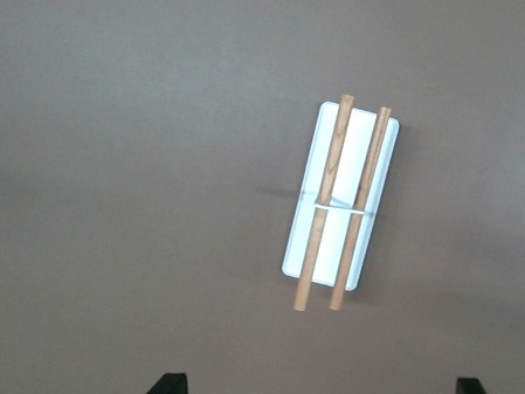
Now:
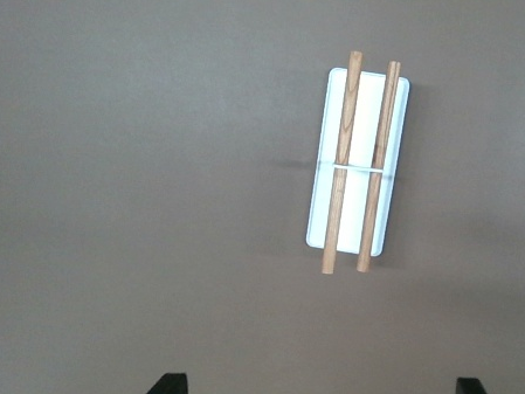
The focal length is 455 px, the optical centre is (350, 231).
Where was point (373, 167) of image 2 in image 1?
[354, 209]
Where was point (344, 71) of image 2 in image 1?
[335, 107]
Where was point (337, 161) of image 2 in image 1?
[319, 200]
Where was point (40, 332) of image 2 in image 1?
[0, 335]
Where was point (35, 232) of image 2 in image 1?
[6, 233]
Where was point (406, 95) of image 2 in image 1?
[395, 135]
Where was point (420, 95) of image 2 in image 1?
[408, 136]
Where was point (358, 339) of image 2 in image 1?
[325, 370]
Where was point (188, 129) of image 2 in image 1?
[174, 146]
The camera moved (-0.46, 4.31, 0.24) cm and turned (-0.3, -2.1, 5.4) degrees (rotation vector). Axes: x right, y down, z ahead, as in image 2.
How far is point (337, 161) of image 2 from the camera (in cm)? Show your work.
Same point in image 1: (319, 200)
Lens distortion: small
With the camera's turn undone = (319, 200) rotated by (0.3, 2.1, -5.4) degrees = (333, 200)
Disparity in y = 200 - 161 = 39 px
Pixels from centre = 200 - 231 = -31 px
Depth = (focal length * move down - pixels from centre * move ahead) / disparity = (455 * 4.31 - (-31) * 0.24) / 39 = (1961.05 - (-7.44)) / 39 = 1968.49 / 39 = 50.5 cm
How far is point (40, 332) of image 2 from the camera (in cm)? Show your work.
Same point in image 1: (0, 335)
Lens distortion: small
With the camera's turn undone = (0, 335) rotated by (0.3, 2.1, -5.4) degrees = (37, 361)
Disparity in y = 361 - 332 = 29 px
Pixels from centre = 361 - 231 = 130 px
Depth = (focal length * move down - pixels from centre * move ahead) / disparity = (455 * 4.31 - 130 * 0.24) / 29 = (1961.05 - 31.2) / 29 = 1929.85 / 29 = 66.5 cm
